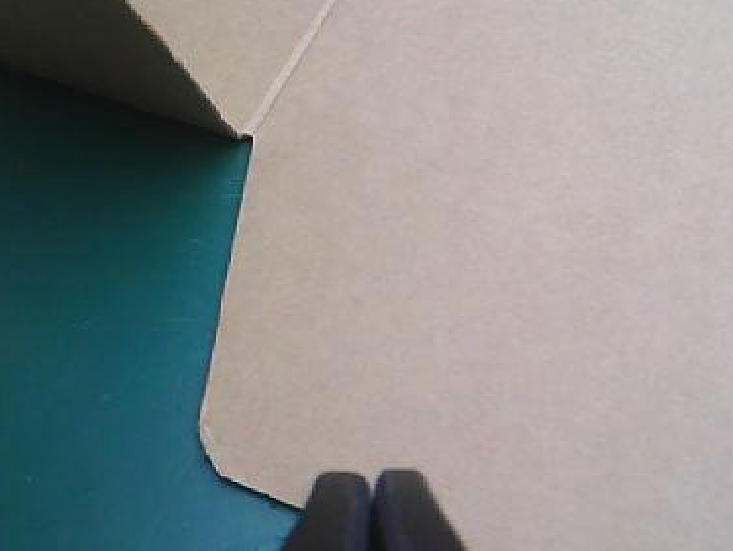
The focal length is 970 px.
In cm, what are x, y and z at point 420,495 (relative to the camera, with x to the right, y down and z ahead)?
(0.6, 2.5, 11.0)

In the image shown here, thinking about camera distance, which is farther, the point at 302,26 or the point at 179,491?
the point at 302,26

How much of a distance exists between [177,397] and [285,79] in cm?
10.8

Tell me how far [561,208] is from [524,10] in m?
0.078

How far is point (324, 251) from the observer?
0.267 m

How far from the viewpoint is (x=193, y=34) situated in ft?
1.003

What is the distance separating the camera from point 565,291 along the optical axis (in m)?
0.265

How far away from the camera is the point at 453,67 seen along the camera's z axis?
304mm

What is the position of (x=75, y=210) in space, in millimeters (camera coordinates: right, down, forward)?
(-82, -18, 272)

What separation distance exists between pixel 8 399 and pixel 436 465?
0.108 m

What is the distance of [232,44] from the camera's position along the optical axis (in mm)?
304

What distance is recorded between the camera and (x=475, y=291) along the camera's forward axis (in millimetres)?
263

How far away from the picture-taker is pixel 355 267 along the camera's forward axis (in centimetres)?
26.5

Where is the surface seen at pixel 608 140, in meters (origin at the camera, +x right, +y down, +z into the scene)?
(0.072, -0.041, 0.292)

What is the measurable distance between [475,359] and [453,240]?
3.7 centimetres

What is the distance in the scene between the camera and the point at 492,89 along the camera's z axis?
30.0 centimetres

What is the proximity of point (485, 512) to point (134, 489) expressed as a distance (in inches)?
3.32

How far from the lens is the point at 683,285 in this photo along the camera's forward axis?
0.877ft

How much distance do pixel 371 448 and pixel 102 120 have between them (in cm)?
12.9
